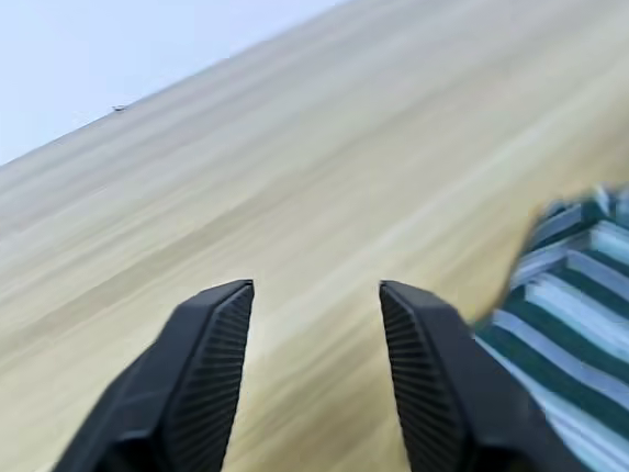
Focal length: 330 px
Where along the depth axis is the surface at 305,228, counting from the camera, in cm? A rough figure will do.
About 25 cm

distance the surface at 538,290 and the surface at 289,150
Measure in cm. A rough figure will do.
About 26 cm

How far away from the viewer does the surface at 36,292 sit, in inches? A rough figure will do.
About 11 in

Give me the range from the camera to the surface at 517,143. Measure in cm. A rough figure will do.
About 27 cm

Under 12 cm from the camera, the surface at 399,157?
No

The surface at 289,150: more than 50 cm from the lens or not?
No

